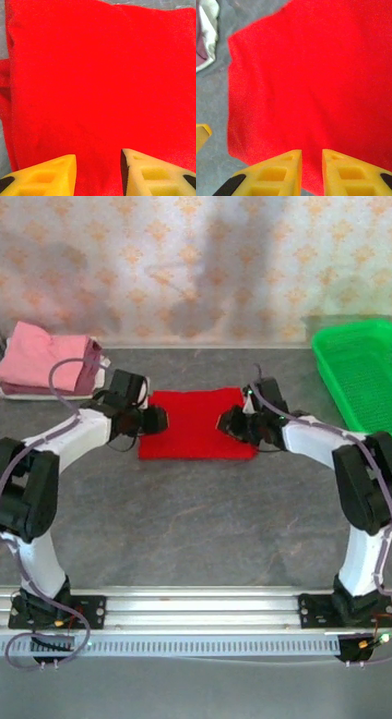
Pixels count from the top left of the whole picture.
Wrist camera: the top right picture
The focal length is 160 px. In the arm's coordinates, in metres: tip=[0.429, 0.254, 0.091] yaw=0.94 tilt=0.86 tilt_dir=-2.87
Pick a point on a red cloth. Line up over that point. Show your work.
Red cloth: pixel (342, 81)
Where the gripper would land: (361, 138)
Gap right in the picture ≈ -0.017 m
Gap up in the picture ≈ 0.051 m
Picture right, in the arm's axes = (cos(yaw), sin(yaw)) = (cos(0.94), sin(0.94)) = (0.590, 0.808)
Picture up, in the arm's axes = (-sin(yaw), cos(yaw)) = (-0.808, 0.590)
Move = gap right × picture right + gap up × picture up = -0.017 × (0.590, 0.808) + 0.051 × (-0.808, 0.590) = (-0.051, 0.016) m
Goal = tip + move = (0.429, 0.254) + (-0.051, 0.016) = (0.378, 0.270) m
Length of the move = √((-0.051)² + 0.016²) = 0.053 m
Already lined up (within 0.02 m)? 0.053 ≥ 0.02, so no
